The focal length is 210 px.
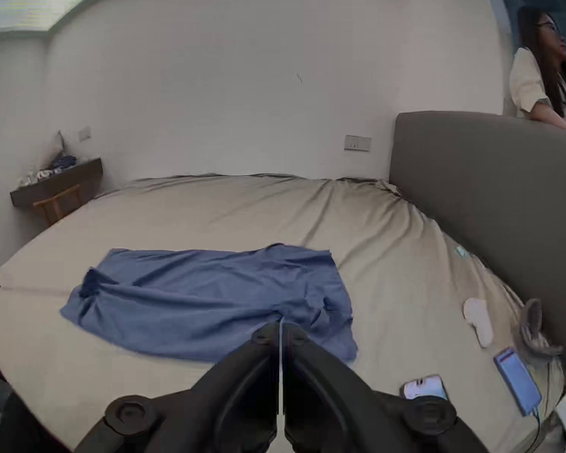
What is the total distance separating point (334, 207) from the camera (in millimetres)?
900

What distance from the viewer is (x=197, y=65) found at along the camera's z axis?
1066mm

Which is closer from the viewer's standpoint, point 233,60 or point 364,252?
point 364,252

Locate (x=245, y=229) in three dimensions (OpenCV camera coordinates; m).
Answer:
(-0.122, 0.009, 0.700)

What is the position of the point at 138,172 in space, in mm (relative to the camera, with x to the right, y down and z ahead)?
(-1120, -433, 1391)

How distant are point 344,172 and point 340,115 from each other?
0.381 metres

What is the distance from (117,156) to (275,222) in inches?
60.03

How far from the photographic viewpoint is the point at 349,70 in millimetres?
1069

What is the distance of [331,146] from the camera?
1.304 m

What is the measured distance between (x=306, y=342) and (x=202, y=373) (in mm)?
279

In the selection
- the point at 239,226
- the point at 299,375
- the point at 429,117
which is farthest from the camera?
the point at 429,117

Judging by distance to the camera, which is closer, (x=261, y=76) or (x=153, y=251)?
(x=153, y=251)

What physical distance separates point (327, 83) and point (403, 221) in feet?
3.115

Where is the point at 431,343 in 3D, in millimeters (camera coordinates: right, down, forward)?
(284, 219, 302)

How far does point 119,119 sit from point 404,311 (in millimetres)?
1986

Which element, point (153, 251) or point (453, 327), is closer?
point (453, 327)

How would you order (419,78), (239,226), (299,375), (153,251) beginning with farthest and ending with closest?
(419,78), (239,226), (153,251), (299,375)

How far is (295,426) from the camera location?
70 millimetres

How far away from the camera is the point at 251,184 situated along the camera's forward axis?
119.9 centimetres

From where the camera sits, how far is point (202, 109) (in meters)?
1.207

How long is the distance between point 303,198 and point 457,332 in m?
0.814

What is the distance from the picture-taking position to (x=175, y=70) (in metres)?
1.069

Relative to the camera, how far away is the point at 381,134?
1.240 meters
